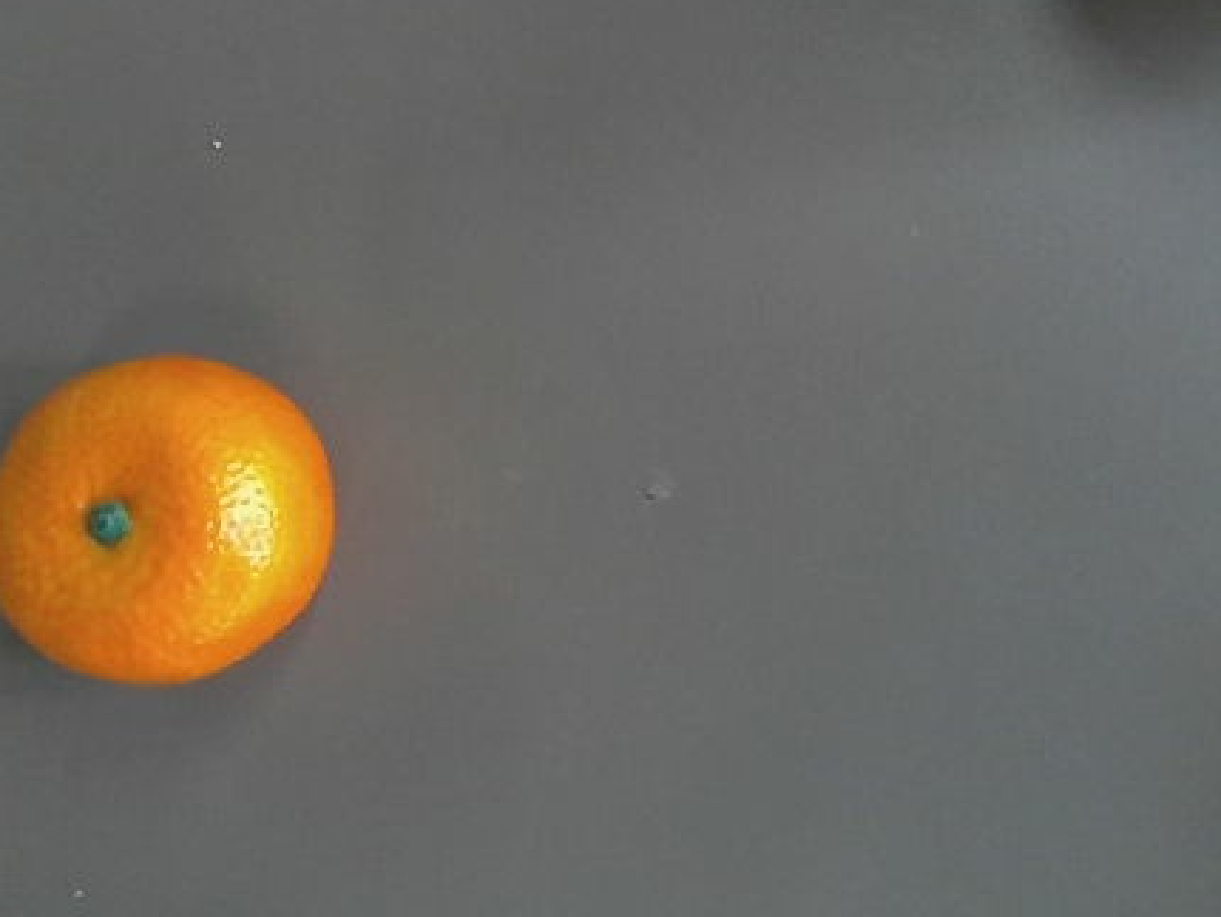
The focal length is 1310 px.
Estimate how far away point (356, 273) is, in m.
0.33
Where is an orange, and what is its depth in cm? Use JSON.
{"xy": [157, 515], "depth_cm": 26.8}
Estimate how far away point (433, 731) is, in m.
0.31
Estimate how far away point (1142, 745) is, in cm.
30.5
